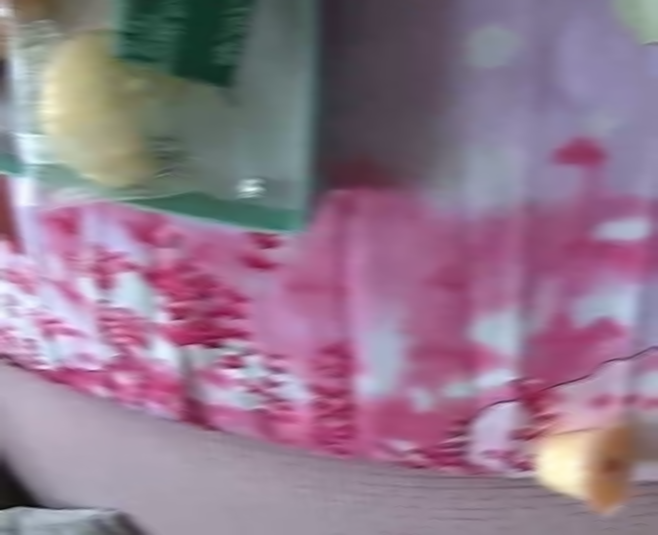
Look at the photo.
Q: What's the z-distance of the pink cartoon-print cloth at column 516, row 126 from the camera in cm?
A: 17.7
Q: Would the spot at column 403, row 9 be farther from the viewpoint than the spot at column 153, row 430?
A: No.
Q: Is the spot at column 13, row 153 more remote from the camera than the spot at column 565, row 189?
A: Yes.
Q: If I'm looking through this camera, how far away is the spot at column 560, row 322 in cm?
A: 21.7
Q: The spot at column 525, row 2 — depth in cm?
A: 15.3
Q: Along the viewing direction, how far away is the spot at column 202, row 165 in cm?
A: 20.0
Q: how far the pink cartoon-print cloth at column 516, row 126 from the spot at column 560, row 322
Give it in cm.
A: 8.4
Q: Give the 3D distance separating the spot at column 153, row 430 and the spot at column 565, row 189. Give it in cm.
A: 31.3
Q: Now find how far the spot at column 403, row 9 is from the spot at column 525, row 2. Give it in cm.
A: 3.8
